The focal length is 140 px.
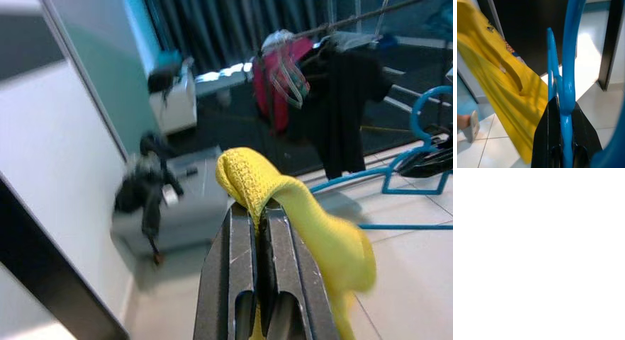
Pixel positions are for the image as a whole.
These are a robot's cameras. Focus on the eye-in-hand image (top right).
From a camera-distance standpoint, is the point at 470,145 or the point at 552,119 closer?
the point at 552,119

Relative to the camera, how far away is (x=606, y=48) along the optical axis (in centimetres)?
99.7

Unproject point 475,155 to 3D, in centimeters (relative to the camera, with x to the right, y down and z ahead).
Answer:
(-39.6, 43.6, 90.5)

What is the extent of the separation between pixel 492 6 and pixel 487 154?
88.8 centimetres

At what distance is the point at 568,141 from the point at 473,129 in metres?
1.052

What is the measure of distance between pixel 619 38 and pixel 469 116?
1070mm

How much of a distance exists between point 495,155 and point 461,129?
278 mm

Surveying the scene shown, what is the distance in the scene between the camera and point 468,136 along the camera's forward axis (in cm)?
97.3

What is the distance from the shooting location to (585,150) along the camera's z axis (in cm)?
6.2

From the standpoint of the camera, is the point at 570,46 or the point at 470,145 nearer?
the point at 570,46

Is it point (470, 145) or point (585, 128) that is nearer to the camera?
point (585, 128)

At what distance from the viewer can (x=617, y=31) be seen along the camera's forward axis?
0.835 metres

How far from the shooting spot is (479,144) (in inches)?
37.21

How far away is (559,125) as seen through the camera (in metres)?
0.073

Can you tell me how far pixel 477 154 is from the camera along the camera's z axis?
908mm

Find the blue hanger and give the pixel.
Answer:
(567,69)

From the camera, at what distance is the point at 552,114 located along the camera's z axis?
0.258 ft

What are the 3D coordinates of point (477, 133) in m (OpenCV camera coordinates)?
(-0.438, 0.340, 1.026)
